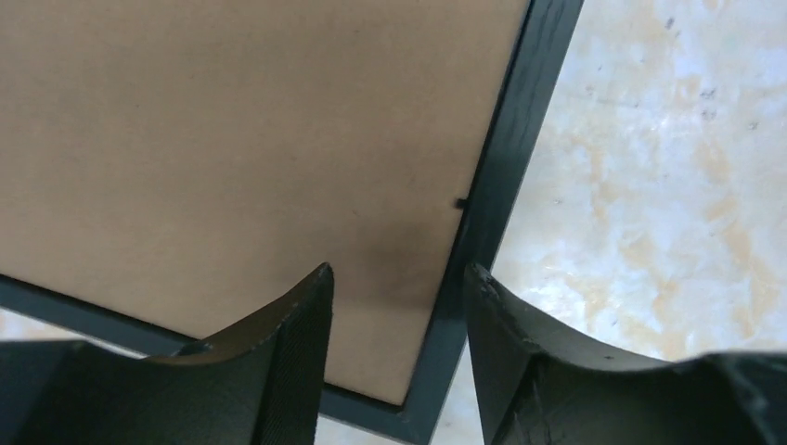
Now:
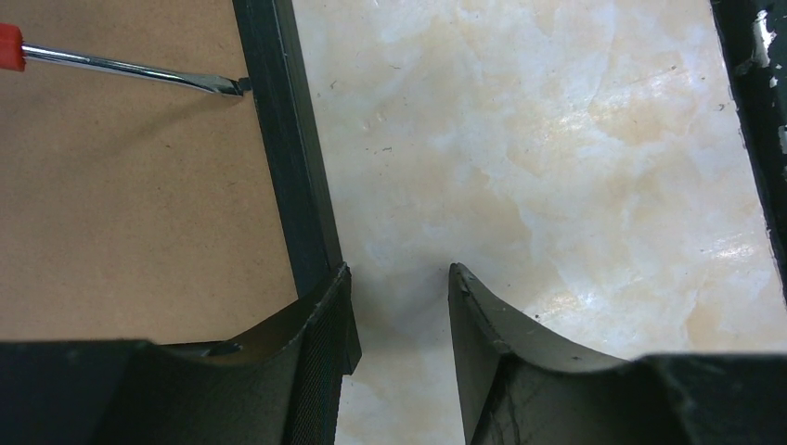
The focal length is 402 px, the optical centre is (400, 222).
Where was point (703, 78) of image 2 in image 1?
out of view
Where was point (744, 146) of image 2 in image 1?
out of view
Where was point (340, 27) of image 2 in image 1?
out of view
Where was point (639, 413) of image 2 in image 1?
on the gripper
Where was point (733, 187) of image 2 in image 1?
out of view
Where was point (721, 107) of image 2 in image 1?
out of view
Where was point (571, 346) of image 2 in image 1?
on the gripper
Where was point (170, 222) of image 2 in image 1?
out of view
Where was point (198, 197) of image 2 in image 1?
out of view
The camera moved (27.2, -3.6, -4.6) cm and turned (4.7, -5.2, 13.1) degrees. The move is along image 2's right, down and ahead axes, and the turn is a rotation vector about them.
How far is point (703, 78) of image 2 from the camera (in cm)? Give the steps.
Same point in image 1: out of view, so can't triangulate
Depth by eye ≈ 12.3 cm
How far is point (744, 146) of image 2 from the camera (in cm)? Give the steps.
Same point in image 1: out of view, so can't triangulate
Depth by eye ≈ 12.5 cm
